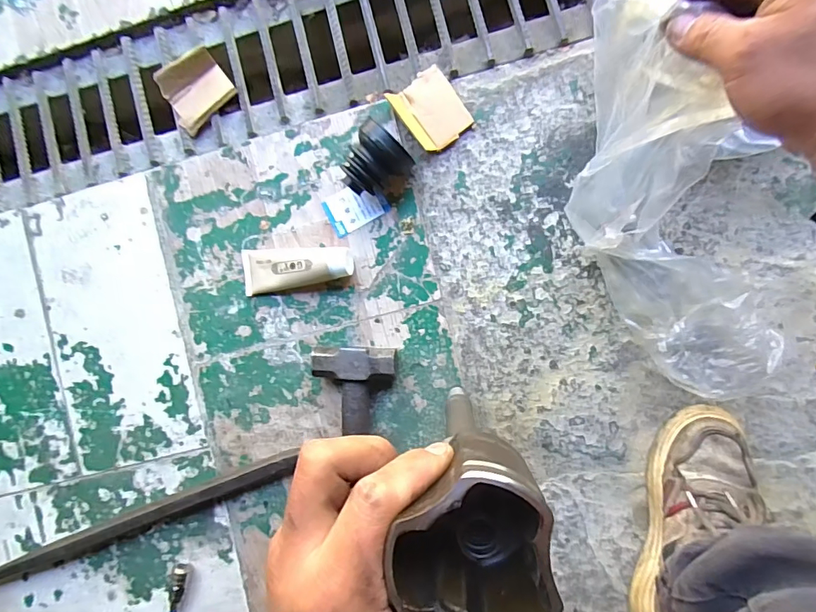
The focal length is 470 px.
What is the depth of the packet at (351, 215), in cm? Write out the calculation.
Endpoints: (330, 223), (381, 194)
True size ≈ 7.8 cm
Size in the image = √((381 - 330)² + (223 - 194)²) = 59 px
Depth = focal length × true size / size in the image = 470 × 7.8 / 59 = 62.1 cm
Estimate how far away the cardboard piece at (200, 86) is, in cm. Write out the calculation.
Endpoints: (165, 65), (207, 121)
True size ≈ 9.7 cm
Size in the image = √((207 - 165)² + (121 - 65)²) = 70 px
Depth = focal length × true size / size in the image = 470 × 9.7 / 70 = 65.1 cm
